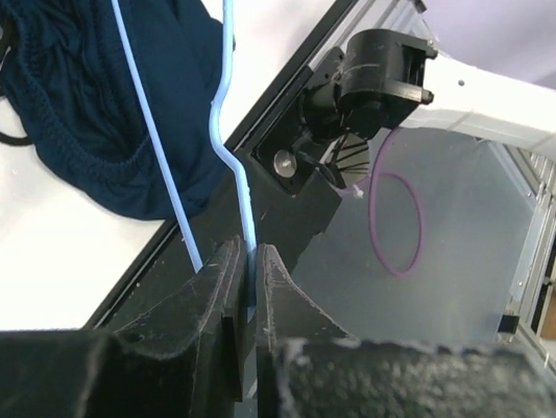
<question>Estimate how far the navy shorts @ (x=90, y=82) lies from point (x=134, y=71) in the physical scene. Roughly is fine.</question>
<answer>roughly 4 cm</answer>
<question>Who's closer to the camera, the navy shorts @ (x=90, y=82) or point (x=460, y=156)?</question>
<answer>the navy shorts @ (x=90, y=82)</answer>
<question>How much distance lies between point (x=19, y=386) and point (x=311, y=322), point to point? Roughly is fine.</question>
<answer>roughly 6 cm</answer>
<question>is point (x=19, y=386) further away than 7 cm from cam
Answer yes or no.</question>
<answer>no</answer>
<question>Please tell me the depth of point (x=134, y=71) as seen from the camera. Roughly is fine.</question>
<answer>roughly 36 cm</answer>
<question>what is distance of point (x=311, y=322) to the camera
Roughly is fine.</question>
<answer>roughly 8 cm</answer>
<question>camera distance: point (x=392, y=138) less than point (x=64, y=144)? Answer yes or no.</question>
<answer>no</answer>
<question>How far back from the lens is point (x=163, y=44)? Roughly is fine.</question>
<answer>roughly 38 cm</answer>
